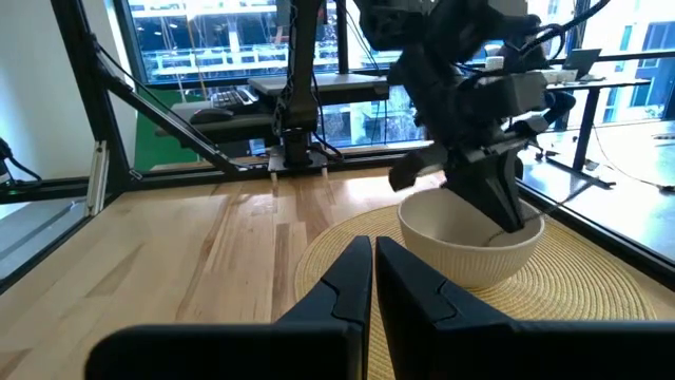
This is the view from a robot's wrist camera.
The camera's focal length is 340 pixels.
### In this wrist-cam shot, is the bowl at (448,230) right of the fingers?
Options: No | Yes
Yes

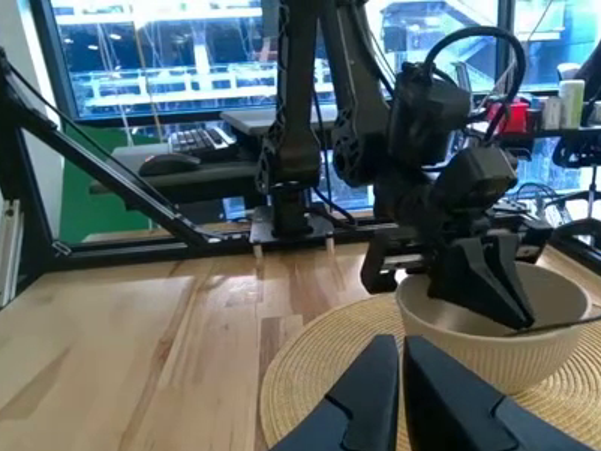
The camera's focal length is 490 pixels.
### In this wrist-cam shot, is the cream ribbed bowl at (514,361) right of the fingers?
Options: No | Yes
Yes

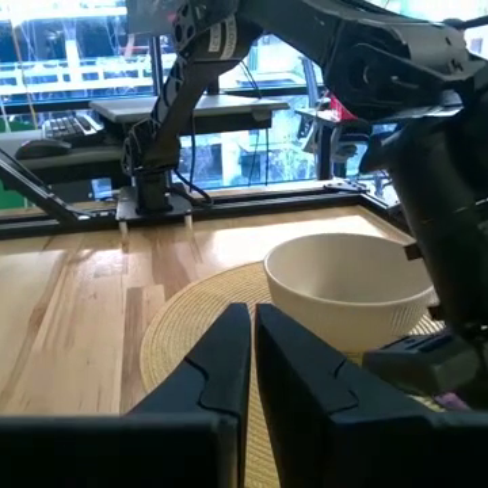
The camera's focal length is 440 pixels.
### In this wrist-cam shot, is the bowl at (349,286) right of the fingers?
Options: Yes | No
Yes

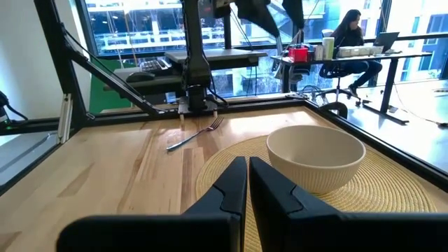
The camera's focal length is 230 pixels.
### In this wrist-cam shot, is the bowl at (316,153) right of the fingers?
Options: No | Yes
Yes

